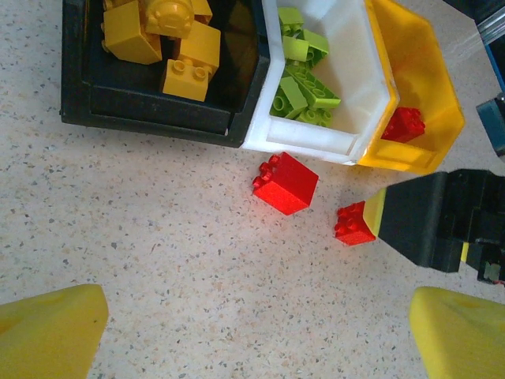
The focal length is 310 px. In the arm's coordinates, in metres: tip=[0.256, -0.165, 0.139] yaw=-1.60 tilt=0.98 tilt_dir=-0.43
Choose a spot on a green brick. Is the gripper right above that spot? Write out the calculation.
Green brick: at (295, 47)
Where the gripper would land: (157, 309)
Offset right in the picture ≈ 0.092 m
Offset up in the picture ≈ 0.235 m
Picture right, in the arm's axes = (cos(yaw), sin(yaw)) = (cos(-1.60), sin(-1.60)) = (-0.029, -1.000)
Picture up, in the arm's axes = (-sin(yaw), cos(yaw)) = (1.000, -0.029)
Move = offset right × picture right + offset up × picture up = 0.092 × (-0.029, -1.000) + 0.235 × (1.000, -0.029) = (0.232, -0.099) m
New position = tip + move = (0.256, -0.165) + (0.232, -0.099) = (0.488, -0.264) m
Length of the move = √(0.232² + (-0.099)²) = 0.252 m
Lined up (within 0.02 m)? 0.252 ≥ 0.02, so no
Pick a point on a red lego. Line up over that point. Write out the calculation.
Red lego: at (285, 185)
Where the gripper would land: (157, 309)
Offset right in the picture ≈ 0.079 m
Offset up in the picture ≈ 0.090 m
Picture right, in the arm's axes = (cos(yaw), sin(yaw)) = (cos(-1.60), sin(-1.60)) = (-0.029, -1.000)
Picture up, in the arm's axes = (-sin(yaw), cos(yaw)) = (1.000, -0.029)
Move = offset right × picture right + offset up × picture up = 0.079 × (-0.029, -1.000) + 0.090 × (1.000, -0.029) = (0.088, -0.082) m
New position = tip + move = (0.256, -0.165) + (0.088, -0.082) = (0.344, -0.247) m
Length of the move = √(0.088² + (-0.082)²) = 0.120 m
Lined up before the move (within 0.02 m)? 0.120 ≥ 0.02, so no
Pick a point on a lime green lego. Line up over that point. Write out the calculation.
Lime green lego: at (289, 103)
Where the gripper would land: (157, 309)
Offset right in the picture ≈ 0.084 m
Offset up in the picture ≈ 0.169 m
Picture right, in the arm's axes = (cos(yaw), sin(yaw)) = (cos(-1.60), sin(-1.60)) = (-0.029, -1.000)
Picture up, in the arm's axes = (-sin(yaw), cos(yaw)) = (1.000, -0.029)
Move = offset right × picture right + offset up × picture up = 0.084 × (-0.029, -1.000) + 0.169 × (1.000, -0.029) = (0.167, -0.089) m
New position = tip + move = (0.256, -0.165) + (0.167, -0.089) = (0.423, -0.254) m
Length of the move = √(0.167² + (-0.089)²) = 0.189 m
Lined up before the move (within 0.02 m)? 0.189 ≥ 0.02, so no
